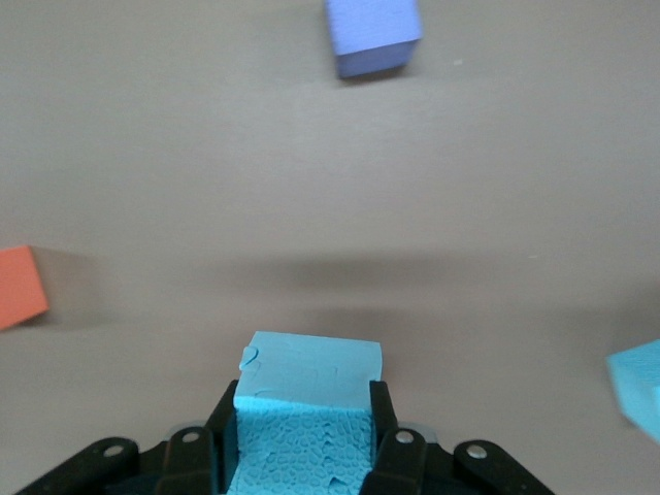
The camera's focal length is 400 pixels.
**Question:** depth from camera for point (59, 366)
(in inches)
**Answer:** 15.0 inches.

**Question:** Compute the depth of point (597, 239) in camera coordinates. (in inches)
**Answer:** 13.8 inches.

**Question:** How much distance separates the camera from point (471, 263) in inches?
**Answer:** 14.0 inches.

